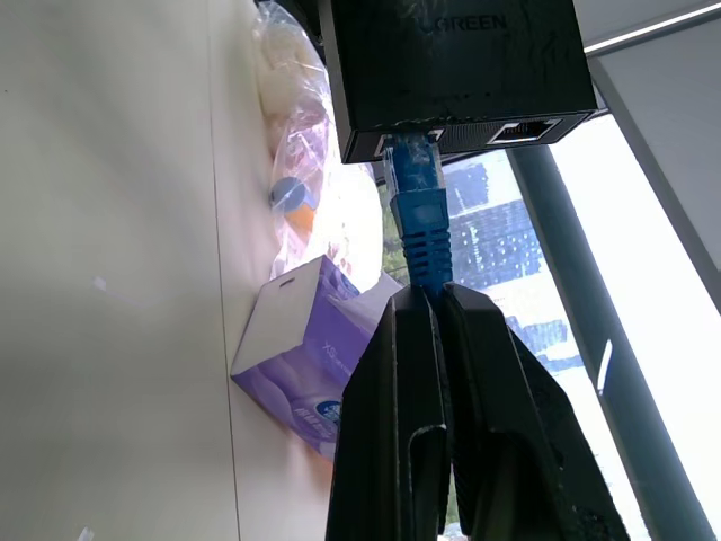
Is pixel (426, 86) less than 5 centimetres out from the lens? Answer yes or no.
no

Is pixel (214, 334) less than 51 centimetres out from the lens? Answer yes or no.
yes

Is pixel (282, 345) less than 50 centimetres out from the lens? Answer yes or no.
yes

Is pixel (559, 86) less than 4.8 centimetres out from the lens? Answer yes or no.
no

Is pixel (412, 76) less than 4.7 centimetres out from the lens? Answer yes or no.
no

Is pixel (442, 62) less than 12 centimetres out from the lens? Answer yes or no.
yes

